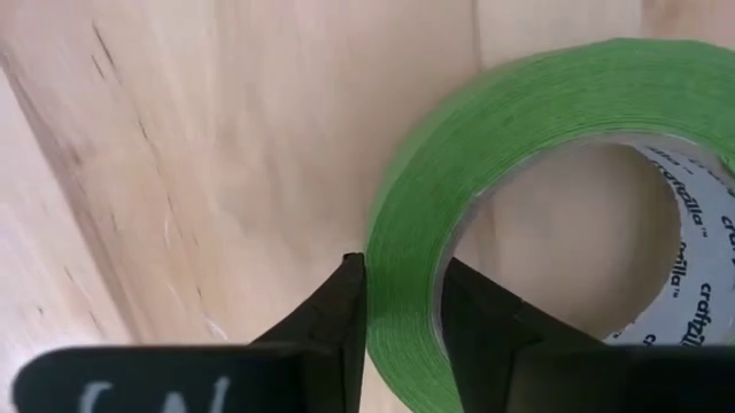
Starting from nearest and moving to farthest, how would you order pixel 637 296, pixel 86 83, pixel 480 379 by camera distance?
pixel 480 379 < pixel 86 83 < pixel 637 296

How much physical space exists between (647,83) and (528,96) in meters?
0.027

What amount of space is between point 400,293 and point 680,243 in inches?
4.12

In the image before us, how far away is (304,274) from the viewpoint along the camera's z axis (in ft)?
0.427

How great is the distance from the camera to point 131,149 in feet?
0.382

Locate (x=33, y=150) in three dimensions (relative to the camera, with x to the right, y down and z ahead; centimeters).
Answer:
(-10.6, -1.9, 11.6)

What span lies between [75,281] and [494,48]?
160 mm

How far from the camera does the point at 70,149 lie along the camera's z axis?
0.381 feet

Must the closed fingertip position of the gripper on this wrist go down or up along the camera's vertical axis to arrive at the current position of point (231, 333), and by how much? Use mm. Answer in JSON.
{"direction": "down", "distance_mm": 27}

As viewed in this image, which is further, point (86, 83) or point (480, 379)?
point (86, 83)

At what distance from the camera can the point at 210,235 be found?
12.5 centimetres

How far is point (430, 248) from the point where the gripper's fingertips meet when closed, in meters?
0.018

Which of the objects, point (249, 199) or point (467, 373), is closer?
point (467, 373)

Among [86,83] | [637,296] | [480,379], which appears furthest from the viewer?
[637,296]

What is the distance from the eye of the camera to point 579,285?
0.132 meters

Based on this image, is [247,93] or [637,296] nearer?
[247,93]

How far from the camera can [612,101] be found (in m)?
0.084

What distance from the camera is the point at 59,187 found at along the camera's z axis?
12.0cm

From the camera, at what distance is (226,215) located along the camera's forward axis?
0.123 m

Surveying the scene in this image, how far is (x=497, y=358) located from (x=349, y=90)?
0.083m

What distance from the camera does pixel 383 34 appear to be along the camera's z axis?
0.107 meters

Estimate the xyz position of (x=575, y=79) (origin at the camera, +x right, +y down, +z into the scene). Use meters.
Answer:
(0.046, -0.029, 0.083)

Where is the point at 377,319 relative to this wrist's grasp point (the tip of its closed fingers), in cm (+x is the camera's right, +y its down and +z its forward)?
(-0.8, 1.0, -0.9)

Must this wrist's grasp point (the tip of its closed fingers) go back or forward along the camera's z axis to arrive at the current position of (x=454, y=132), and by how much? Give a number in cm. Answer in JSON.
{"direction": "back", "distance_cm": 2.2}

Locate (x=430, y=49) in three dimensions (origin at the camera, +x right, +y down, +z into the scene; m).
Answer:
(0.017, -0.047, 0.108)

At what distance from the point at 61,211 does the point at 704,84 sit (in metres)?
0.185

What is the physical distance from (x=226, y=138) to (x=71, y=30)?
5.1cm
